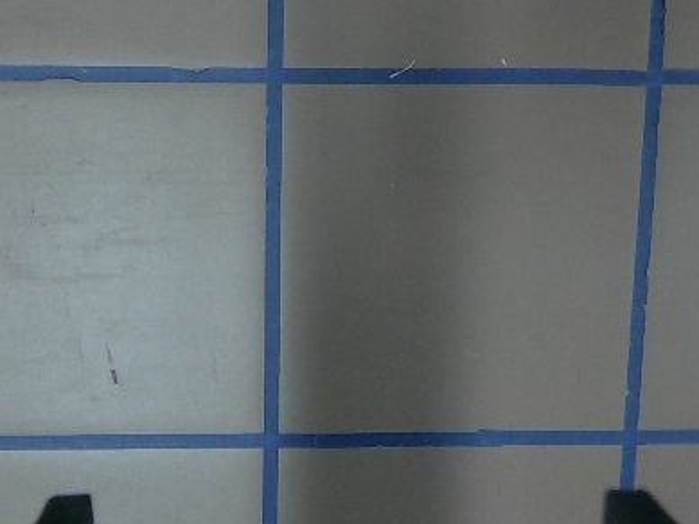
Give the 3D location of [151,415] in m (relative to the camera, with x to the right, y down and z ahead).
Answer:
(-0.130, 0.101, 0.545)

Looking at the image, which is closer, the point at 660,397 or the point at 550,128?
the point at 550,128

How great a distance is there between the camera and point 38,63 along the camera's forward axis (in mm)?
494

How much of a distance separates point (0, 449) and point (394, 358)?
26.5 cm

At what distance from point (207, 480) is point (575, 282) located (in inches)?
10.85

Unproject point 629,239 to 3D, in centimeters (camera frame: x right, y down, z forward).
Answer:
(18.2, -1.5, 55.8)

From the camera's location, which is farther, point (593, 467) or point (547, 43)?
point (593, 467)

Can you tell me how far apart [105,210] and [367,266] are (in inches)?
6.77

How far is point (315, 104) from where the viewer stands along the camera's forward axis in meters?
0.519

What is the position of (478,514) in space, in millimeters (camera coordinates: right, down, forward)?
(86, 170, 583)

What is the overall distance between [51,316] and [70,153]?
107 millimetres

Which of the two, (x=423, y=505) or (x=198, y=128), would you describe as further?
(x=423, y=505)

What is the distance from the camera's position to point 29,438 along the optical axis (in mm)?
538

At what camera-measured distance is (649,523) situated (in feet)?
0.452

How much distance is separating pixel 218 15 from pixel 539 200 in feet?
0.776

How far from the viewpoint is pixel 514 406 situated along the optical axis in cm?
57.1

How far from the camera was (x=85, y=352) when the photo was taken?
532 millimetres

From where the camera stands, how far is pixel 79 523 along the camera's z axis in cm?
13.6

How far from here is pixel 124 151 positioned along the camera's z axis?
20.10 inches

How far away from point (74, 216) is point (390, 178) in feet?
0.665

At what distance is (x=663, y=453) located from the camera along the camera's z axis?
58.9 cm
